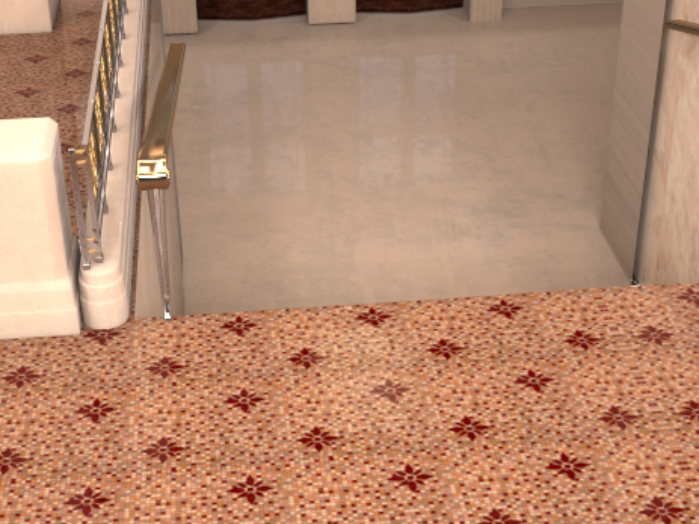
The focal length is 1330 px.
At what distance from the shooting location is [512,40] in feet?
55.6

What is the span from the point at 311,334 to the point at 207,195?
26.0 feet

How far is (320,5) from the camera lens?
17326mm

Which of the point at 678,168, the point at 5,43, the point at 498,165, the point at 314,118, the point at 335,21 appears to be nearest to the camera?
the point at 5,43

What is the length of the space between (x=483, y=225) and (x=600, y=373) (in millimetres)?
7461

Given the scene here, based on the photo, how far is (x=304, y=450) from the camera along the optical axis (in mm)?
4827

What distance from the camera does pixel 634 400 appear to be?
5.08 metres

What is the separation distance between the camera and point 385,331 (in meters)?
5.53

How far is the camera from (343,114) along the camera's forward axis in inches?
590

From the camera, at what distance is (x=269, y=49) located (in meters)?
16.8

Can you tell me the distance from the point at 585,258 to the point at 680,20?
2.77m

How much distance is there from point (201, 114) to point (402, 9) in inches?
157

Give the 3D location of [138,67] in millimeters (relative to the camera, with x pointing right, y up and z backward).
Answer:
(-1200, 1102, -7597)

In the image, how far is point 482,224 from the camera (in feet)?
41.6

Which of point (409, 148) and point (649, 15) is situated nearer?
point (649, 15)

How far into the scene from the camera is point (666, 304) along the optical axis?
570 cm

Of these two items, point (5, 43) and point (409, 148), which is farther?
point (409, 148)

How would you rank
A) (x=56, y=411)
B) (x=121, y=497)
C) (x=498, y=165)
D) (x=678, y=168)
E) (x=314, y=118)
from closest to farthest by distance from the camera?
(x=121, y=497)
(x=56, y=411)
(x=678, y=168)
(x=498, y=165)
(x=314, y=118)

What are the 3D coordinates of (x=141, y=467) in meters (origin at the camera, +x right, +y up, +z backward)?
(-0.75, -0.74, -4.75)

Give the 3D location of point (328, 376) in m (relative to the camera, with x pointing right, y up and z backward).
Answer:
(-0.08, -0.45, -5.24)

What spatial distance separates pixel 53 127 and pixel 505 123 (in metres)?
9.81

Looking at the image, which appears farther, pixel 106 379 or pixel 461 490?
pixel 106 379

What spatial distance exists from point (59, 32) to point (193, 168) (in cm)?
515
